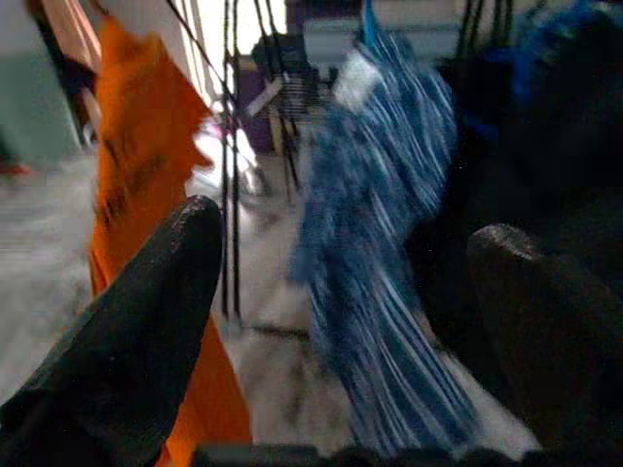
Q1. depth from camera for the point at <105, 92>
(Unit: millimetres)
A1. 332 millimetres

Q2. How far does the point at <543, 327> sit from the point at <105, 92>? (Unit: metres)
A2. 0.363 metres

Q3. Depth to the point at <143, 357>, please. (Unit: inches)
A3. 2.4 inches

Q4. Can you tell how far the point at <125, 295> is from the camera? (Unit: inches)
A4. 2.5 inches

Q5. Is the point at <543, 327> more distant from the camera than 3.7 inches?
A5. No

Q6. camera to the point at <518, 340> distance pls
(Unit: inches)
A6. 3.2 inches

